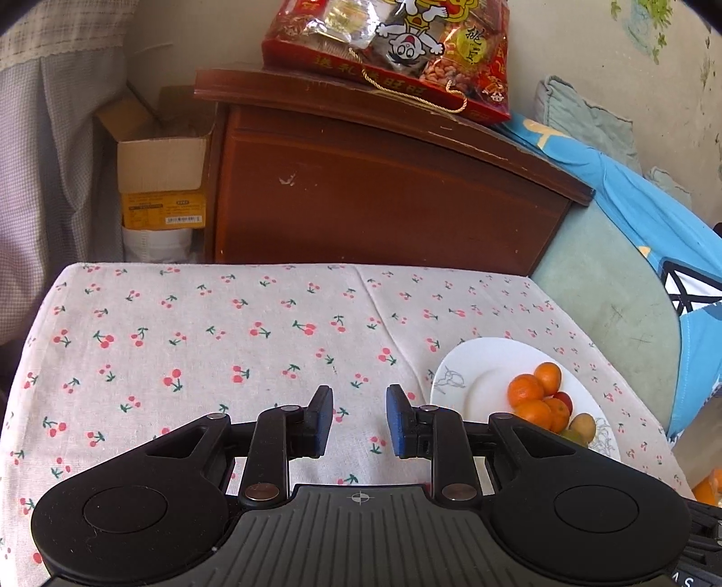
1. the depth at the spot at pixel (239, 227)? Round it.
Roughly 0.30 m
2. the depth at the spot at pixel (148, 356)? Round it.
Roughly 0.19 m
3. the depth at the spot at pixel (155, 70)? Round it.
Roughly 0.42 m
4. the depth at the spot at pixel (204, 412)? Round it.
Roughly 0.18 m
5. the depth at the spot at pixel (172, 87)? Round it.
Roughly 0.46 m
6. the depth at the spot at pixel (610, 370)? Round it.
Roughly 0.33 m
